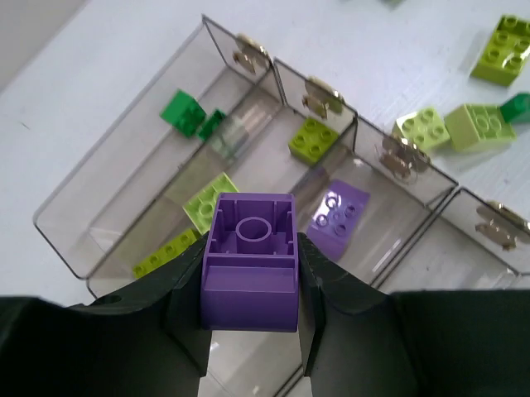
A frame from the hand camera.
[request] If both were identical tools, which would look larger to this wrist camera, the purple lego located at column 249, row 283 or the paler small block located at column 477, row 127?
A: the paler small block
B: the purple lego
[reply] B: the purple lego
[request] To wedge a folded napkin into the gap between the paler small block located at column 477, row 127 and the purple lego located at column 249, row 283, which side of the purple lego located at column 249, row 283 should it go against, from the camera's view: left or right?
A: right
B: left
[reply] A: right
[request] Which way, right or left in the camera's view, would the purple lego located at column 249, row 283 move if kicked on the side turned away from the paler small block located at column 477, row 127?
A: right
B: left
[reply] A: right
